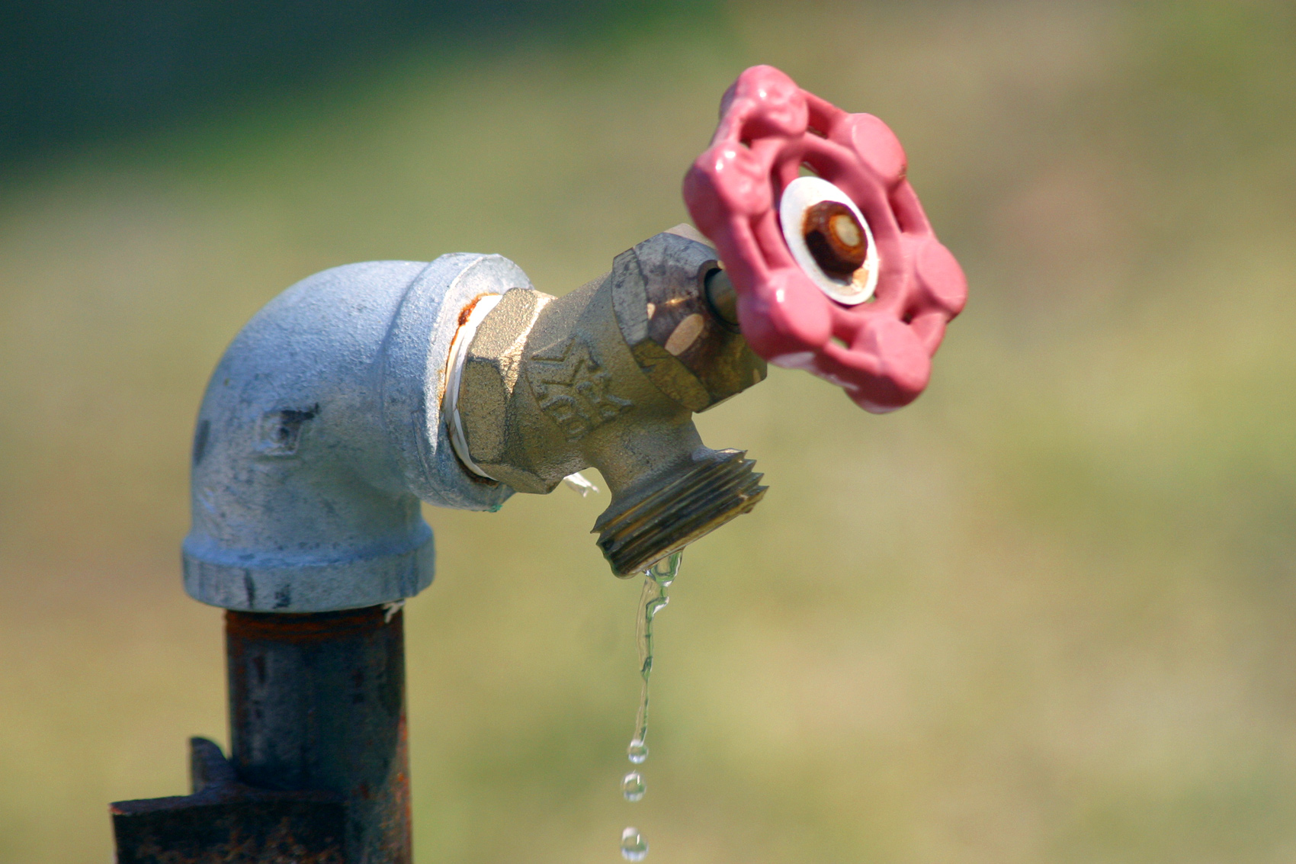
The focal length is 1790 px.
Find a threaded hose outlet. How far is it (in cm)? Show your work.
Position in the image: (678, 510)
Opposite edges: (603, 554), (755, 466)
Size in the image = sqrt((755 - 603)^2 + (554 - 466)^2) = 176 px
True size: about 2.6 cm
Depth = focal length * true size / size in the image = 1790 * 2.6 / 176 = 26.4 cm
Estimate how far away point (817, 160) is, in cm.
26.4
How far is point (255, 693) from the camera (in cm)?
30.2
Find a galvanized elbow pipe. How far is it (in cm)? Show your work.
Position in the image: (335, 438)
Opposite edges: (246, 610), (449, 255)
Size in the image = sqrt((449 - 246)^2 + (610 - 255)^2) = 409 px
True size: about 6.7 cm
Depth = focal length * true size / size in the image = 1790 * 6.7 / 409 = 29.3 cm
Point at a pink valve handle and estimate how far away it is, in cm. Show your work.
Position in the image: (770, 266)
Opposite edges: (734, 82), (912, 399)
Size in the image = sqrt((912 - 734)^2 + (399 - 82)^2) = 364 px
True size: about 5.1 cm
Depth = focal length * true size / size in the image = 1790 * 5.1 / 364 = 25.1 cm
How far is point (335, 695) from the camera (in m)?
0.30
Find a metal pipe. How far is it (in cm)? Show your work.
Position in the image: (327, 717)
Opposite edges: (272, 614), (399, 863)
Size in the image = sqrt((399 - 272)^2 + (863 - 614)^2) = 280 px
True size: about 4.7 cm
Depth = focal length * true size / size in the image = 1790 * 4.7 / 280 = 30.0 cm
